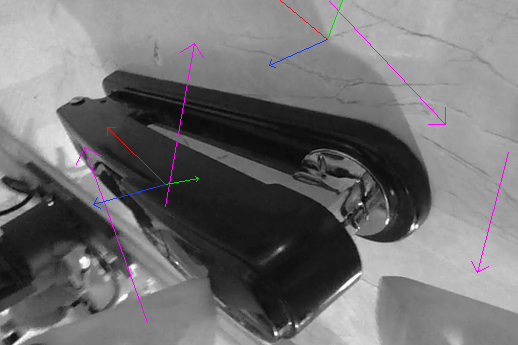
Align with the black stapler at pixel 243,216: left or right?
Left.
